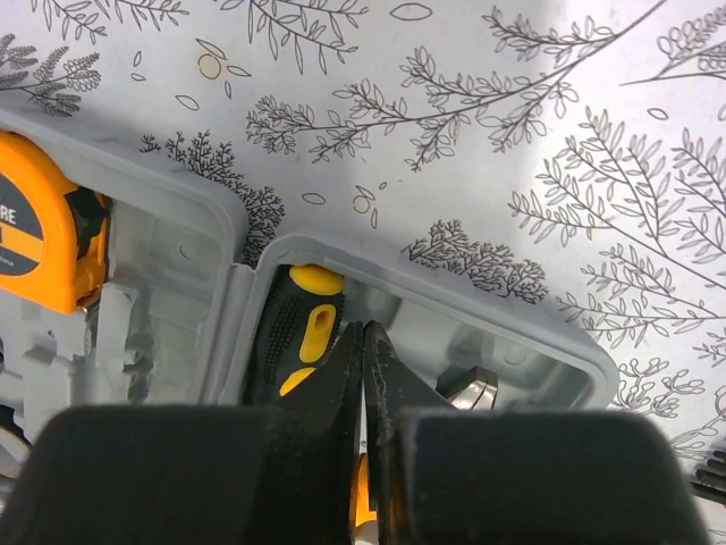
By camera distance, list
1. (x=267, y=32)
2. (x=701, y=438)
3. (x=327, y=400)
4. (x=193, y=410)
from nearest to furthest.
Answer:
(x=193, y=410)
(x=327, y=400)
(x=267, y=32)
(x=701, y=438)

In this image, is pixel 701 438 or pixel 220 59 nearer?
pixel 220 59

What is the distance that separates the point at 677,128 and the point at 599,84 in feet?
0.086

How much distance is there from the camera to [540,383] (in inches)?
6.31

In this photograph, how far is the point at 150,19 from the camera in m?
0.134

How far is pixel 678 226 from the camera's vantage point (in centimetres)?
13.6

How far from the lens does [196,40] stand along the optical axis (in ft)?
0.443

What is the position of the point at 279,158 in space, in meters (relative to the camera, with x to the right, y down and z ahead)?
(-0.029, -0.039, 0.147)

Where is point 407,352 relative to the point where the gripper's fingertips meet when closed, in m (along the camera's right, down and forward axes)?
(0.016, 0.009, 0.014)

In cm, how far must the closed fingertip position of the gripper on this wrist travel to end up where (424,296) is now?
2.6

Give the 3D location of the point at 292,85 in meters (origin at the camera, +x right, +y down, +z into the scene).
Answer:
(-0.023, -0.059, 0.136)

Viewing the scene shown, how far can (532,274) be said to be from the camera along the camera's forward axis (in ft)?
0.493

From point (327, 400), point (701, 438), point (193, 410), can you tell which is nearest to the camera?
point (193, 410)

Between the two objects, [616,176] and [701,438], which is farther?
[701,438]

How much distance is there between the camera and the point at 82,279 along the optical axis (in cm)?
15.2

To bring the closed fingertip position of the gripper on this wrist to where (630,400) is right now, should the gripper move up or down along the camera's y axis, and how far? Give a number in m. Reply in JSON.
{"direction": "down", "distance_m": 0.027}

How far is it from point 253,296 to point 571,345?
0.100 m

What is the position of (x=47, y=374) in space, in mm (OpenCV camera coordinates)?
(-125, 38, 172)

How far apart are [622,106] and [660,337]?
0.264ft

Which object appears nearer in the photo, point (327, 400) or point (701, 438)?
point (327, 400)

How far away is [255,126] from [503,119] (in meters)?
0.077

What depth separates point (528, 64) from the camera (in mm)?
124

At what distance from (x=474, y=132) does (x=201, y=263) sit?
10.2 centimetres

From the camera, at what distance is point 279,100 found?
13.9 centimetres

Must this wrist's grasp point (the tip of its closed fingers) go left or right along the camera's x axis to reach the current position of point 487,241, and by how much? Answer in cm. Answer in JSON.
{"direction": "right", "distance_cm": 4.1}

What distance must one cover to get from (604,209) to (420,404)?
9.7 centimetres

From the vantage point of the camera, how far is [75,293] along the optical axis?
0.151 m
